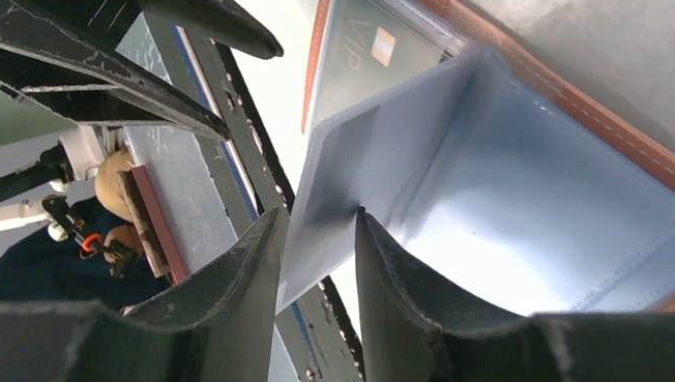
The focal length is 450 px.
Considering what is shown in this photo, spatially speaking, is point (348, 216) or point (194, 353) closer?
point (194, 353)

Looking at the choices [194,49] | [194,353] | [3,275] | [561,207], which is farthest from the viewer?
[3,275]

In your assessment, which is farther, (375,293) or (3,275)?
(3,275)

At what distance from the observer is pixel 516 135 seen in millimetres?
124

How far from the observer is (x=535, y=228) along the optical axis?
13.0 cm

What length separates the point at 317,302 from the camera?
0.30 metres

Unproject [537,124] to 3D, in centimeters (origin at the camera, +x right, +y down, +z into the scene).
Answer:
(5.3, -1.8, 11.8)

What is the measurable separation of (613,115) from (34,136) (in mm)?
2176

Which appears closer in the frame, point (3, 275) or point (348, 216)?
point (348, 216)

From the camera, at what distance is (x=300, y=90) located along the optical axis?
222mm

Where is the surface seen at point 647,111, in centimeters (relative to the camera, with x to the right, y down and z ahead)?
(7.0, -1.8, 10.1)

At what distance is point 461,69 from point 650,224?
0.06 metres

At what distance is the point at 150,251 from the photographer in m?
0.64

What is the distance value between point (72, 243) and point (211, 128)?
109.9 centimetres

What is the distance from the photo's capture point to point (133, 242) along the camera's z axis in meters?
1.04

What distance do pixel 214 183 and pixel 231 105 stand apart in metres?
0.11

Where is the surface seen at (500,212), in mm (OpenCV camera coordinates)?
(49, 6, 136)

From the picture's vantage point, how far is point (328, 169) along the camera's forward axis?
10.9 centimetres

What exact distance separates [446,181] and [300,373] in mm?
278

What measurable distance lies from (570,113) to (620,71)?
0.046 ft

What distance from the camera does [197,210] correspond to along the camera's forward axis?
0.49 metres

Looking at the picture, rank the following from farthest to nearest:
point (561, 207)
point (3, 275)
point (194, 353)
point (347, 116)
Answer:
point (3, 275) → point (561, 207) → point (347, 116) → point (194, 353)

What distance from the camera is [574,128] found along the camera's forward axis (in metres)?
0.11
